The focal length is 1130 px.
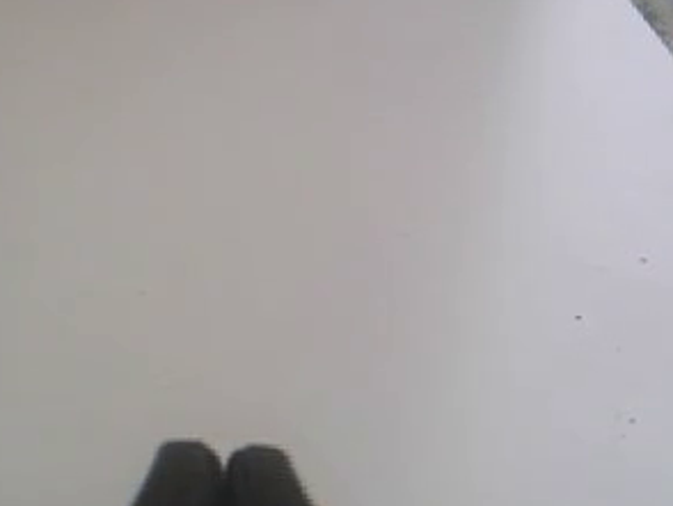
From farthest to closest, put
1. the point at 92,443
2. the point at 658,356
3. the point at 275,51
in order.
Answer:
1. the point at 275,51
2. the point at 658,356
3. the point at 92,443

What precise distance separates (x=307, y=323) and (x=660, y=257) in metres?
0.15

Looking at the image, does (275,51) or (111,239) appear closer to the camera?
(111,239)

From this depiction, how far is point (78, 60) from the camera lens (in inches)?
21.05

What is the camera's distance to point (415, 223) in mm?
453

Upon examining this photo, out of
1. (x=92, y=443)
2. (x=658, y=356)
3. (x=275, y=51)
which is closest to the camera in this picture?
(x=92, y=443)

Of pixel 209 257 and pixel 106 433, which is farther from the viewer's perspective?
pixel 209 257

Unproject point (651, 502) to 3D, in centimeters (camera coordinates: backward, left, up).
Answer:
(-34.8, -9.2, -7.4)

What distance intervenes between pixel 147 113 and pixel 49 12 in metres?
0.11

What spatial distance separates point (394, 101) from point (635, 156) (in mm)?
108

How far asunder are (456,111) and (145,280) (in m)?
0.19

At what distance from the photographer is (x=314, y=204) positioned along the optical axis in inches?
17.96

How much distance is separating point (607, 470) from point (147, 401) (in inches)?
5.64

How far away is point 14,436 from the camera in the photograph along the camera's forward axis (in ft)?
1.11

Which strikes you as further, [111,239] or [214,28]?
[214,28]

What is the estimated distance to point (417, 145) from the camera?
0.50 metres

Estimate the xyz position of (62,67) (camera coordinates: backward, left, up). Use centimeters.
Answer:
(-52.7, 13.0, 8.9)

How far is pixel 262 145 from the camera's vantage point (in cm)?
48.9

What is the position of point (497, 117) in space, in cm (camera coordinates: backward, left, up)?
(-52.9, -7.4, 6.2)

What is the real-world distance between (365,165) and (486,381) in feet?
0.43

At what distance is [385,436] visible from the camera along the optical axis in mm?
358

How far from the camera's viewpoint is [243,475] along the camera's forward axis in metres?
0.11

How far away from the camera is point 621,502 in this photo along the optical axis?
1.139 ft
